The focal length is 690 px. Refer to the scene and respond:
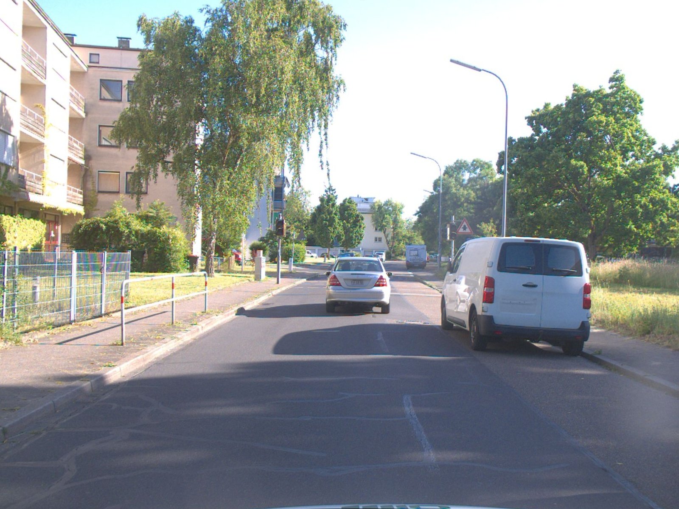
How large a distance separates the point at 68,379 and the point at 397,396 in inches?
150

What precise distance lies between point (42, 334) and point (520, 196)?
42225 millimetres

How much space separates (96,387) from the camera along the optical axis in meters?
7.89

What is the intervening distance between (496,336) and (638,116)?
41.2 metres

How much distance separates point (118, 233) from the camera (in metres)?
36.2

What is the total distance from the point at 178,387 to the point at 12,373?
2031mm

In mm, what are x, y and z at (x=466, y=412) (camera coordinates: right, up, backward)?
(1240, -1482, -6688)

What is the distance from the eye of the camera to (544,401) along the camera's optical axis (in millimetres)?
7302

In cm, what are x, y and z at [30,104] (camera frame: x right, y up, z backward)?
(-1549, 716, -3482)

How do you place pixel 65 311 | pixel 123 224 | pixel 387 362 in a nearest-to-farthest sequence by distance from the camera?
pixel 387 362 < pixel 65 311 < pixel 123 224

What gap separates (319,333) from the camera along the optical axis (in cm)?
1325

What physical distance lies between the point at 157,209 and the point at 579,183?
2862 centimetres

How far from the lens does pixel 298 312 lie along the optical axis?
59.2 feet

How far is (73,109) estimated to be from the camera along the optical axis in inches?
1591

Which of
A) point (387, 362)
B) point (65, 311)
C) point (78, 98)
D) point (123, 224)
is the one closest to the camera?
point (387, 362)

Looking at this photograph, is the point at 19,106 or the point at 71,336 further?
the point at 19,106

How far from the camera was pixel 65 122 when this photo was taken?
127 ft

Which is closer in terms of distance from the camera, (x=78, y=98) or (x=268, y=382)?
(x=268, y=382)

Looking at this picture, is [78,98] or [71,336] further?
[78,98]

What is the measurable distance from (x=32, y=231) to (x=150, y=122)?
13.3 metres

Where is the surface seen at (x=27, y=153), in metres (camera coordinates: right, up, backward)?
(-15.63, 4.82, -34.79)

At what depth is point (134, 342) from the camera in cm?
1100

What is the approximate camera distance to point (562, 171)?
47801mm
